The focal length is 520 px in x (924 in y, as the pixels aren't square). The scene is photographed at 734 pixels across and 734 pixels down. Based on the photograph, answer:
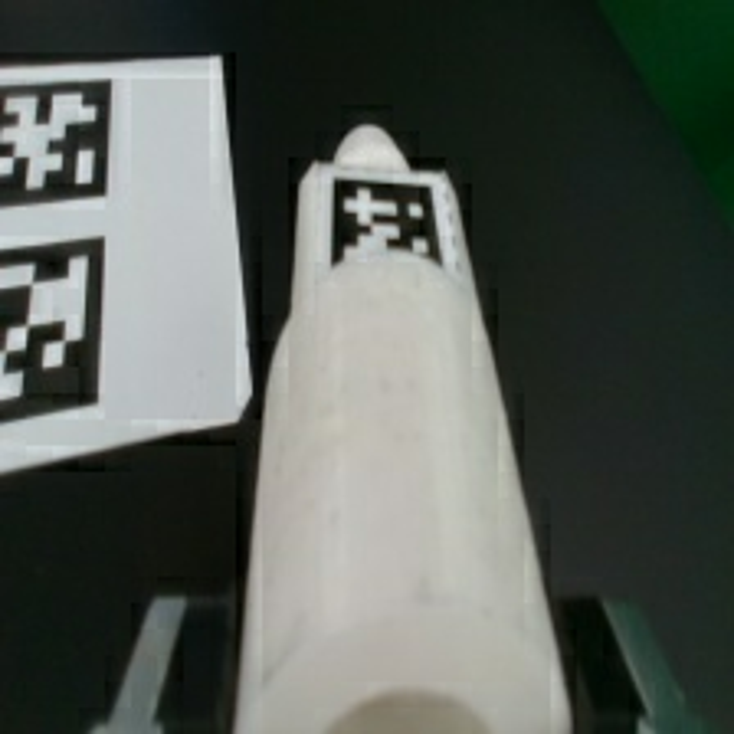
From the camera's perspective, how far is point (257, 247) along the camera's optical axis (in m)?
0.210

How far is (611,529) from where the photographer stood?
0.179 meters

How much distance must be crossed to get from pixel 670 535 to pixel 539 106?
0.486 ft

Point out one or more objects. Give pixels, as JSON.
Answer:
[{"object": "white cylindrical leg", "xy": [388, 394]}]

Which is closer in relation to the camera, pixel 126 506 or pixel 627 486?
pixel 126 506

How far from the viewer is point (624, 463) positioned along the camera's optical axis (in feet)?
0.626

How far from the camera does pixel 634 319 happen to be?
22.2 centimetres

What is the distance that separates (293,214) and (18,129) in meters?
0.118

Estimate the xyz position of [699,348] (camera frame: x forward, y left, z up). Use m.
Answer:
(0.220, -0.139, 0.003)

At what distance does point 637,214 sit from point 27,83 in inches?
11.20

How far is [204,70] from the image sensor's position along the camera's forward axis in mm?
252

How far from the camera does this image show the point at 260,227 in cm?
21.5

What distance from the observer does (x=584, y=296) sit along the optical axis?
0.224 meters

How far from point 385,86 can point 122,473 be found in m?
0.167

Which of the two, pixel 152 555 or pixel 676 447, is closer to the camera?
pixel 152 555

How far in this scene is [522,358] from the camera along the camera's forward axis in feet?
0.671

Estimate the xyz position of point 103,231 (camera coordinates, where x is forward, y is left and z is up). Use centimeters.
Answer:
(20.3, 10.5, 2.9)
